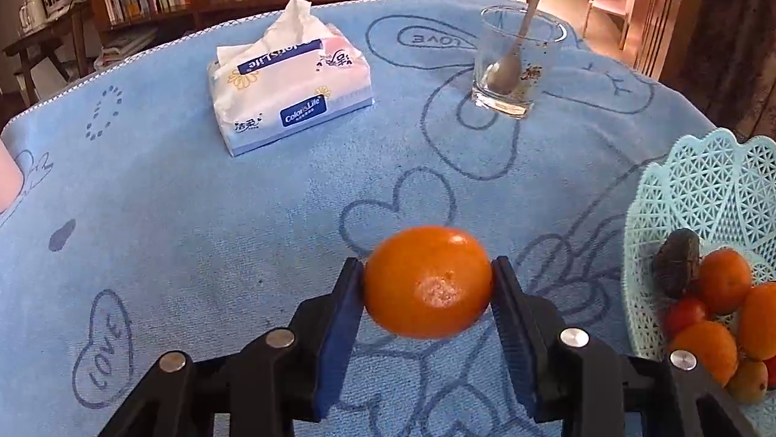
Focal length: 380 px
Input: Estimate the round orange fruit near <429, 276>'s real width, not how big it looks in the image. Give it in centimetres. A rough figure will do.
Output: about 4 centimetres
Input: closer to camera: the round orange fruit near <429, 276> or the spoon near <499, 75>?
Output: the round orange fruit
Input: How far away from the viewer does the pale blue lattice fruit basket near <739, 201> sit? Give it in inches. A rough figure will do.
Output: about 8 inches
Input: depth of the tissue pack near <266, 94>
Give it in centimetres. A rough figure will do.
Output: about 25 centimetres
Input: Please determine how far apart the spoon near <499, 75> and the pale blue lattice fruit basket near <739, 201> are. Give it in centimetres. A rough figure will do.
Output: about 21 centimetres
